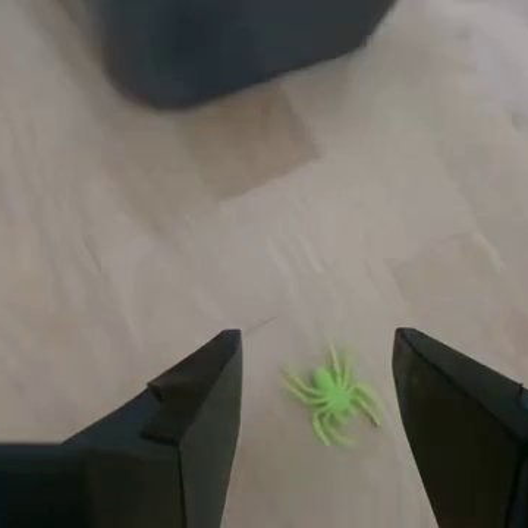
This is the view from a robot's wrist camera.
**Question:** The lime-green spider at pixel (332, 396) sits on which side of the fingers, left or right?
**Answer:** Should be right.

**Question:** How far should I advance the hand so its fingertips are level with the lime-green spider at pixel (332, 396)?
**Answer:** 4.9 centimetres or so.

